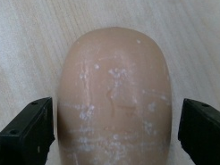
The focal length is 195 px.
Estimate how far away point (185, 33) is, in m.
0.116
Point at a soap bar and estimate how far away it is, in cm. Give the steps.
Location: (113, 109)
Endpoints: (57, 114), (171, 114)
Apparent span = 171 − 57 = 114 px
Real span ≈ 4.7 cm
Depth = focal length × real span / apparent span = 195 × 4.7 / 114 = 8.0 cm
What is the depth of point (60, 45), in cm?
11.4
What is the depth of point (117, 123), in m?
0.073
